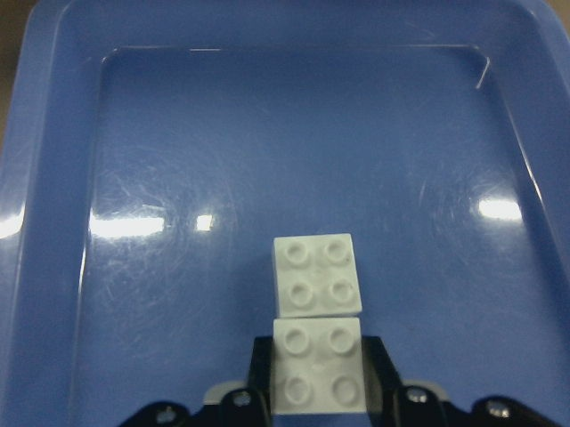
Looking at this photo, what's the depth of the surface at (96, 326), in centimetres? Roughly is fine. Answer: The camera is 17 cm from the surface at (96, 326).
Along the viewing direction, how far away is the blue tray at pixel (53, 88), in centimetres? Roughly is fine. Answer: Roughly 18 cm from the viewpoint.
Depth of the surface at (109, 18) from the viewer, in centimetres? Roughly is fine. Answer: That's 21 cm.
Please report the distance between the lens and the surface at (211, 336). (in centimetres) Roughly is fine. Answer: It's 17 cm away.
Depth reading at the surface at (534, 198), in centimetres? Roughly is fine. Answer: 21 cm from the camera.
